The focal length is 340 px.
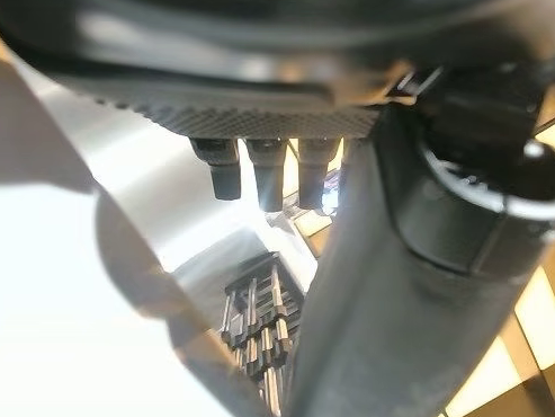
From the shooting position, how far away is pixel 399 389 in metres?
0.062

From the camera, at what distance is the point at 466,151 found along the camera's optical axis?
0.049 meters

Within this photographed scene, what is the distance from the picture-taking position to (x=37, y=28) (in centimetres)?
5.7

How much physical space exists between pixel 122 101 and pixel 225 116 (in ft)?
0.065

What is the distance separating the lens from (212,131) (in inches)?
3.30

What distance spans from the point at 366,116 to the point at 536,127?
3.1 centimetres

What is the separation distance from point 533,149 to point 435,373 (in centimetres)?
4.2

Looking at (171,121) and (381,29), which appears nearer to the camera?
(381,29)

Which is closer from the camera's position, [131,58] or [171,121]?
[131,58]

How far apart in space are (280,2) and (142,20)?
20 millimetres

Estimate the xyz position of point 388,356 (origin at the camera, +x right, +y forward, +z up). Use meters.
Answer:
(0.020, 0.059, -0.027)

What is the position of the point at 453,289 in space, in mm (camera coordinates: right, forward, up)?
(26, 48, -12)

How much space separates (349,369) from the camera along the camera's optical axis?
0.212 ft

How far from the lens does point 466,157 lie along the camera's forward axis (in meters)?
0.049

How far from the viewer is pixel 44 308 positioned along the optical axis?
0.068 meters

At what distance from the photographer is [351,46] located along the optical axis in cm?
5.0

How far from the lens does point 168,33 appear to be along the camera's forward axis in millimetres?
54

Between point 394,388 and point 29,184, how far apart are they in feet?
0.312

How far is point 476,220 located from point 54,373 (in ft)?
0.239

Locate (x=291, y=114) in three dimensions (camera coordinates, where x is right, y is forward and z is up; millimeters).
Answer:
(3, 71, 19)
